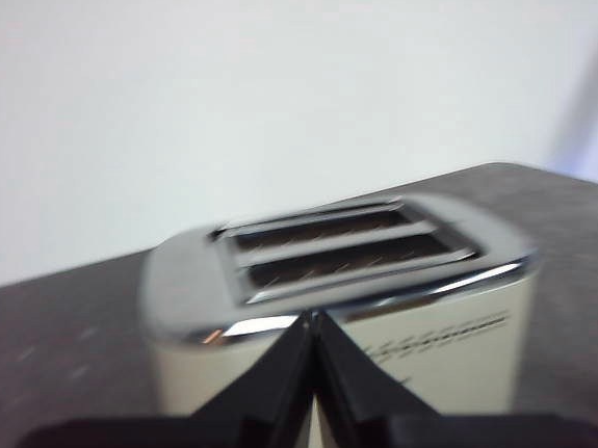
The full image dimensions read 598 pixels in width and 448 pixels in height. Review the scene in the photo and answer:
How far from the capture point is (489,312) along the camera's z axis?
0.911 ft

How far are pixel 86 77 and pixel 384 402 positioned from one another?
0.673 m

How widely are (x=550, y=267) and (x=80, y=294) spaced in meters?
0.639

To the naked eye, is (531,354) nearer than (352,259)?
No

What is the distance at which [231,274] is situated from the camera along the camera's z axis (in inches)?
11.18

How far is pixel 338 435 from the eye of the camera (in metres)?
0.087

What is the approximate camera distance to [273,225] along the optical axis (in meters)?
0.362

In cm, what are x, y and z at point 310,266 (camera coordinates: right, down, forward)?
(0.7, 2.8, 30.4)

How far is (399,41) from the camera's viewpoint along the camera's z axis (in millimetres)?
815

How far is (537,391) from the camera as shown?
16.90 inches

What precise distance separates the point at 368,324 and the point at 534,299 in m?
0.405

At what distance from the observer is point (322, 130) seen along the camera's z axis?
0.823 m

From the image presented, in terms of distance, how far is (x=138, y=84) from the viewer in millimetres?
672

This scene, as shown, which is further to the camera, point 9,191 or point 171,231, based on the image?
point 171,231

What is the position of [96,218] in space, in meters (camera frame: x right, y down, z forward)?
(-0.302, -0.008, 0.716)

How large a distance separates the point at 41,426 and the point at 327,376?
433mm

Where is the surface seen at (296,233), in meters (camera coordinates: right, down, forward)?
(-0.002, 0.007, 0.364)

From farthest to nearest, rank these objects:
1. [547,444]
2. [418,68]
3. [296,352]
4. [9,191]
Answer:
1. [418,68]
2. [9,191]
3. [296,352]
4. [547,444]

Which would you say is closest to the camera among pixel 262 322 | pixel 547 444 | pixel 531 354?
pixel 547 444

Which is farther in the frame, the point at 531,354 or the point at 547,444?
the point at 531,354

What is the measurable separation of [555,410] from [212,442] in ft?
1.467

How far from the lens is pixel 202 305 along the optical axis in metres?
0.257

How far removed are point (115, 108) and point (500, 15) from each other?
70.1 cm
